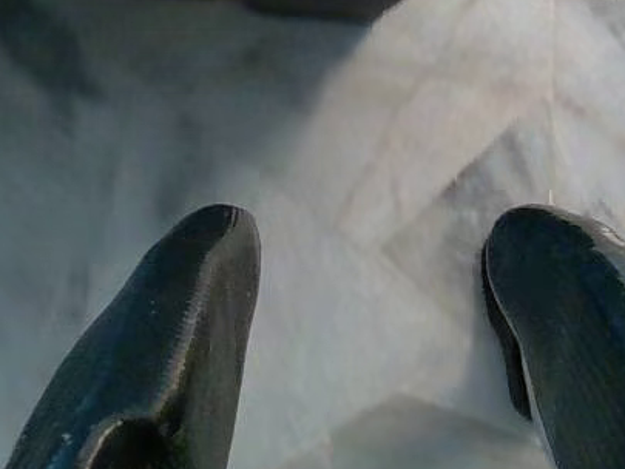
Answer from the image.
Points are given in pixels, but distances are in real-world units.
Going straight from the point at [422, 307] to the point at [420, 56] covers 258 millimetres.
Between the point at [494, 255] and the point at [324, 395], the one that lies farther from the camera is the point at [324, 395].
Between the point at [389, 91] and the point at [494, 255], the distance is 555 millimetres.
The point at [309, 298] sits 649 millimetres from the camera.
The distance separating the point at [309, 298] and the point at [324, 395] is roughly 99 millimetres.
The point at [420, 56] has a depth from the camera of 633 millimetres.
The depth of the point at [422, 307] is 637 millimetres.
